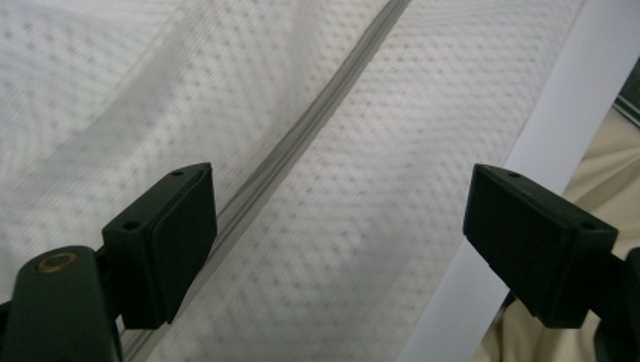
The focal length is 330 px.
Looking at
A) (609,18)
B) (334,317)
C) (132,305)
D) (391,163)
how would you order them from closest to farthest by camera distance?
(132,305) < (334,317) < (391,163) < (609,18)

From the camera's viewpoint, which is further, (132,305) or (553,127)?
(553,127)

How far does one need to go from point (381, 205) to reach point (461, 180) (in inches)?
1.59

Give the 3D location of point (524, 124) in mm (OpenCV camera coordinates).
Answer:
(103, -29, 164)

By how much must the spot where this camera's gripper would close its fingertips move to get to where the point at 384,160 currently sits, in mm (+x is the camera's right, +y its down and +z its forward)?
(19, -11, 38)

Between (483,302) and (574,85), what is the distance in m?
0.131

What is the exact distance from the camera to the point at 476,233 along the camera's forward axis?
9.6 centimetres

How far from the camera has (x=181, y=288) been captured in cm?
7.3

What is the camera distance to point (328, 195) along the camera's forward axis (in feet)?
0.465

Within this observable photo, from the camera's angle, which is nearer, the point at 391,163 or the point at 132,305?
the point at 132,305

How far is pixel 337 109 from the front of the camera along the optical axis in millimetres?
156

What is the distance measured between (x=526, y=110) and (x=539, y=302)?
0.124 metres

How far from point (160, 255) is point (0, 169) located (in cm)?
11.6

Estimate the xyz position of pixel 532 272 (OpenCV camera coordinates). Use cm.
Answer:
(4.9, 2.1, 7.6)

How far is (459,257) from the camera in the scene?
0.461 ft

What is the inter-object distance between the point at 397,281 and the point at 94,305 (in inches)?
4.44

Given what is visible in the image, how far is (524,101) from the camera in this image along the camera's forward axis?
0.166 m

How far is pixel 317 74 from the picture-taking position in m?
0.159

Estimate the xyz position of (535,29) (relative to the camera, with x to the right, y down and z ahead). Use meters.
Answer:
(0.117, -0.083, 0.177)

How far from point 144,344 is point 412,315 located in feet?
0.328

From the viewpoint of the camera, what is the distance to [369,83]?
16.2 cm

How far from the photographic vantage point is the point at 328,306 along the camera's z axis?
0.129 m

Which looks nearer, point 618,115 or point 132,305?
point 132,305

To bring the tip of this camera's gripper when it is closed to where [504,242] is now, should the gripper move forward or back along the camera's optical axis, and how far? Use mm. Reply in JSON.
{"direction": "back", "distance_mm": 27}

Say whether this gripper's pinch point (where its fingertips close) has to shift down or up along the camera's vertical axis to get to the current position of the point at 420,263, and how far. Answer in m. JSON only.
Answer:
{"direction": "down", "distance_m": 0.033}

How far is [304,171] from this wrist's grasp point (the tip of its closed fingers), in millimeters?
38

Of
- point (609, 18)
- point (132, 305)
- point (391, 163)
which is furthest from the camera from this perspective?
point (609, 18)
